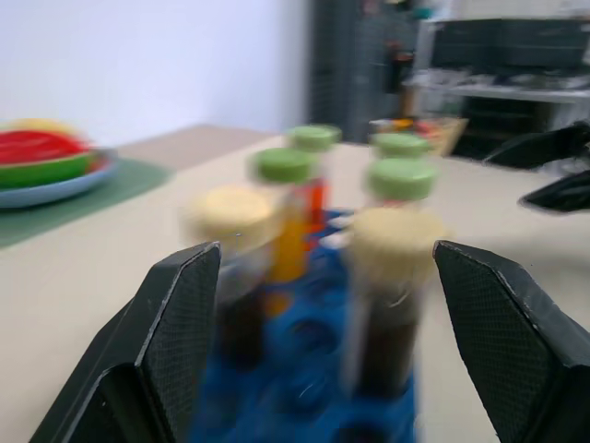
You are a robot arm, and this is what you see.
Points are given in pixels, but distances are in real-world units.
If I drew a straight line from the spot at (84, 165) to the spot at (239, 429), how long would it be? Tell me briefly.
Close to 41.0 cm.
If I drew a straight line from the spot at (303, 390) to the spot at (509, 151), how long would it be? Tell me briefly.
Close to 25.7 cm.
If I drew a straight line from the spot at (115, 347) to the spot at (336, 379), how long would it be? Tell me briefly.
Close to 13.4 cm.
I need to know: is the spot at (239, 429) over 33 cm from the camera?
No
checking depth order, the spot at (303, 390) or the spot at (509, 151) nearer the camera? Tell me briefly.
The spot at (303, 390) is the nearer one.
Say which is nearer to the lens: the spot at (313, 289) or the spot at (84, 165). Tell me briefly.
The spot at (313, 289) is closer.
